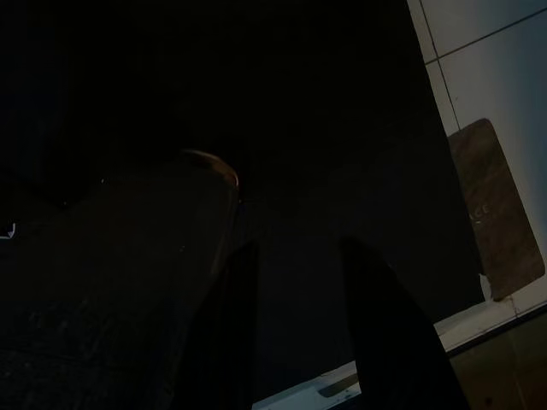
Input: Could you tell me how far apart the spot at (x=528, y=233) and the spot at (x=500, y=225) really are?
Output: It comes to 91 millimeters.
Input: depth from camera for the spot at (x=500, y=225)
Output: I'd estimate 834 millimeters.
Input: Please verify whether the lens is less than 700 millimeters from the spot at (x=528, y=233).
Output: nope
